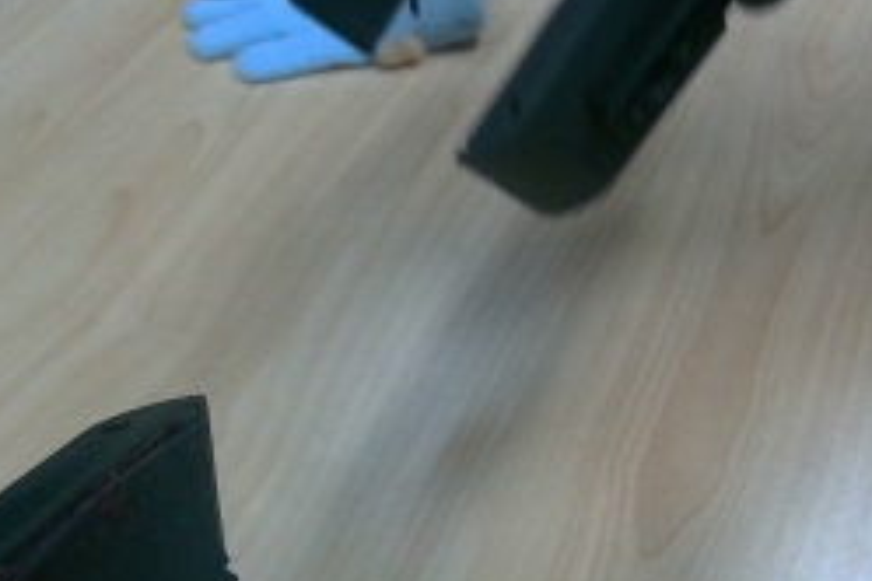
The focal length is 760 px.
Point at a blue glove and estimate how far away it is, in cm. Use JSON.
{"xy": [246, 26], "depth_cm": 32.1}
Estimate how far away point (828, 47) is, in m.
0.32
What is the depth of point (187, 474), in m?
0.08
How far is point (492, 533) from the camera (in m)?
0.21
